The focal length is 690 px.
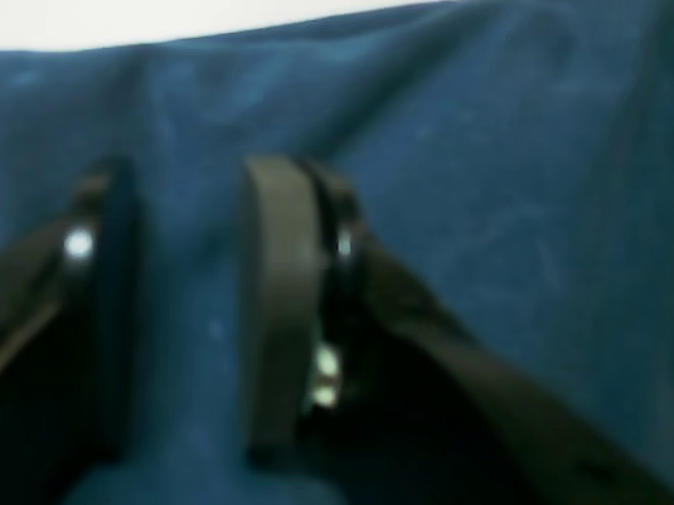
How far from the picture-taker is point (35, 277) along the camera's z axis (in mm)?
84

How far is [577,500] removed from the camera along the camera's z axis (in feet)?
0.208

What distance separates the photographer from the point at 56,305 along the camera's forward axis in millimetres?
83

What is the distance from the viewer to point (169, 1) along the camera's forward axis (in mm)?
159

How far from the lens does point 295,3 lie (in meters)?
0.179

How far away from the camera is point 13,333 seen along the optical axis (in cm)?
7.6

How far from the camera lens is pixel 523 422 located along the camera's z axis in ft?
0.237

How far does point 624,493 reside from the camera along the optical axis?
0.065 meters
